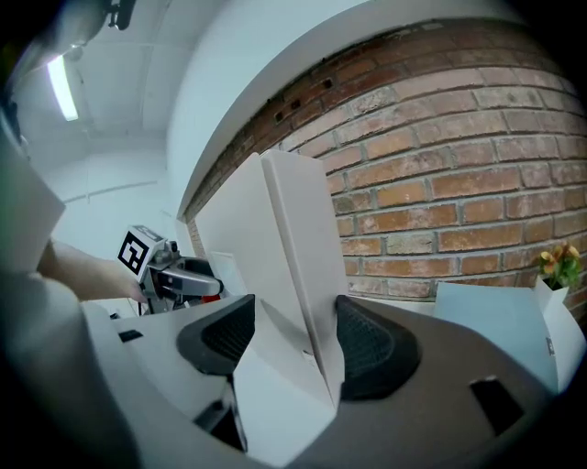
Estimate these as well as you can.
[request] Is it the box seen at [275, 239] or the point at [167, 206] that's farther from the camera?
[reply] The point at [167, 206]
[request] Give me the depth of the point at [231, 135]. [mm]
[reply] Approximately 506 mm
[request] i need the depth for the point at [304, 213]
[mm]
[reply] Approximately 86 mm
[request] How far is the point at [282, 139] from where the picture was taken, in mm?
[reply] Approximately 418 mm
